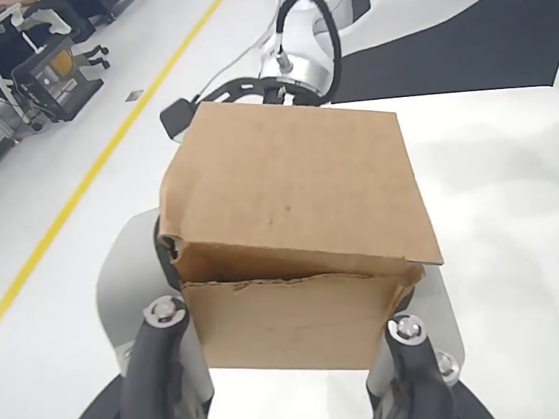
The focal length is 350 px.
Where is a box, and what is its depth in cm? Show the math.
Pixel: (297, 226)
Endpoints: (160, 234), (435, 240)
Apparent size = sqrt((435 - 160)^2 + (240 - 234)^2) = 275 px
True size: about 7.9 cm
Distance from the camera = focal length * true size / apparent size = 350 * 7.9 / 275 = 10.1 cm
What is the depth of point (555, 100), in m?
0.517
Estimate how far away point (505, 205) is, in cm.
45.1
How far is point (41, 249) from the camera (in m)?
1.835
